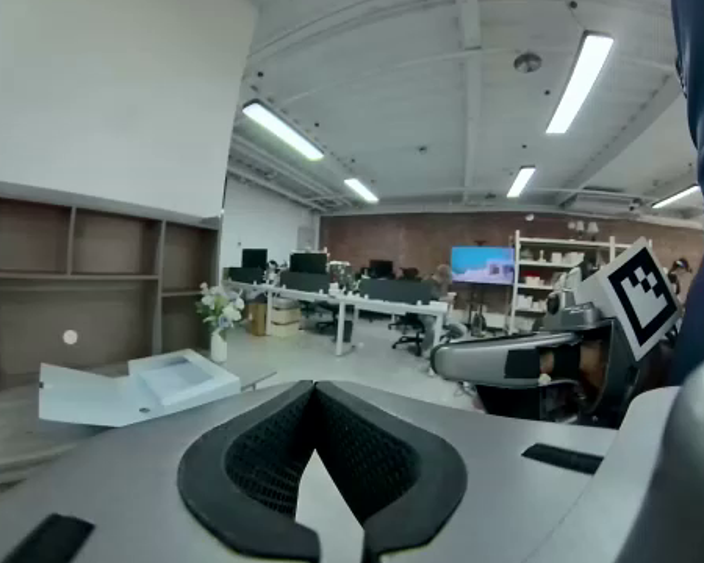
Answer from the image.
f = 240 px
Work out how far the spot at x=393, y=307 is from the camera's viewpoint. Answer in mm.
Its depth is about 2721 mm.
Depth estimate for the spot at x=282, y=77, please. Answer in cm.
The spot at x=282, y=77 sits about 174.4 cm away.
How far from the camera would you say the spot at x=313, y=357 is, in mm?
The camera is 2993 mm from the spot at x=313, y=357.
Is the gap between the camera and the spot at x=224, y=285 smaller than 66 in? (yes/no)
no
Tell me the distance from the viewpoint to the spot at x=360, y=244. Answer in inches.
That's 223.5 in.
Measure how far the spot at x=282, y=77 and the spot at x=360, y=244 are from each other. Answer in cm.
They're about 416.1 cm apart.
